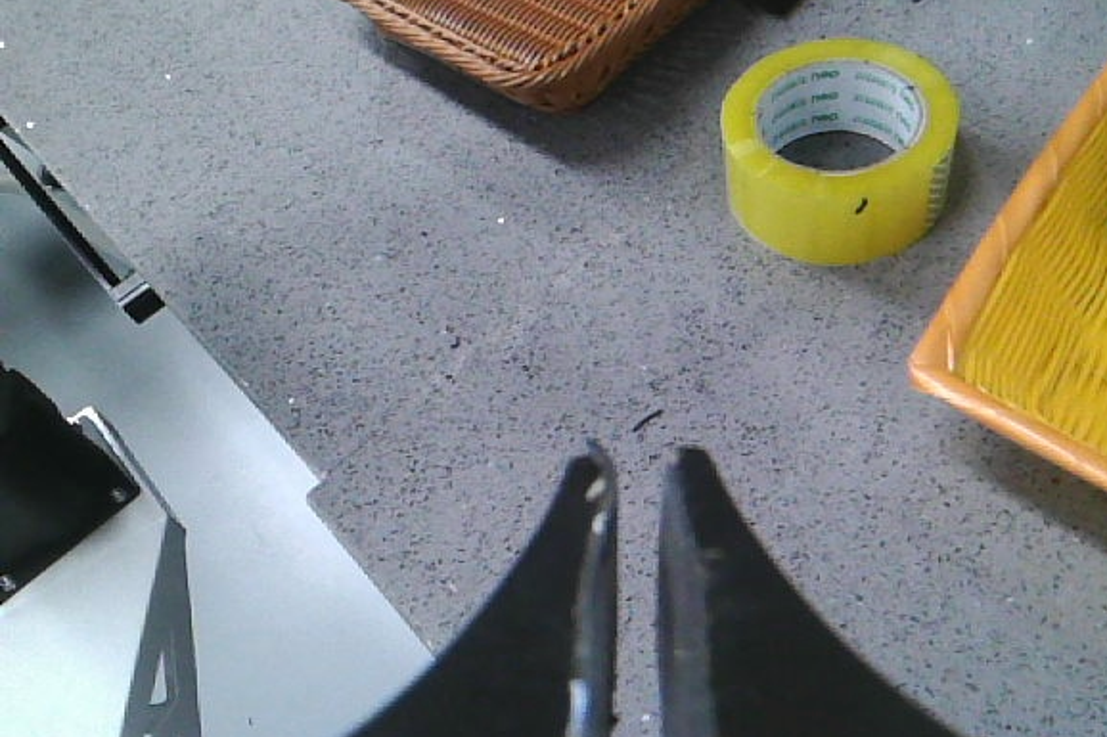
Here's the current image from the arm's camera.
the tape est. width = 10.4 cm
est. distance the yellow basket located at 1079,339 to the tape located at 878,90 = 16.1 cm
